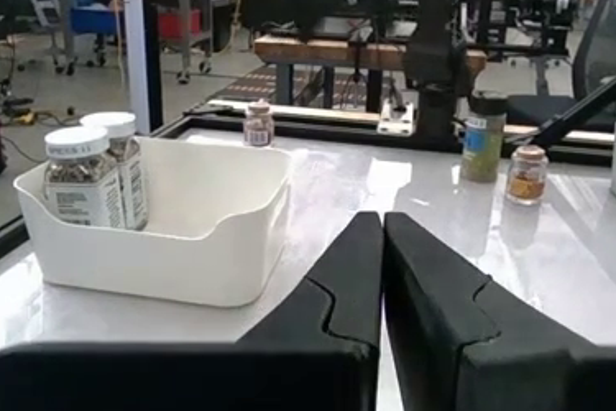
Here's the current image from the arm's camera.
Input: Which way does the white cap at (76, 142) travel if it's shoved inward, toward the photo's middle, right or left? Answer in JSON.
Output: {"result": "right"}
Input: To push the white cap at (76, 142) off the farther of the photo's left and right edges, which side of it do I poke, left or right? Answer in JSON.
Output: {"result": "left"}
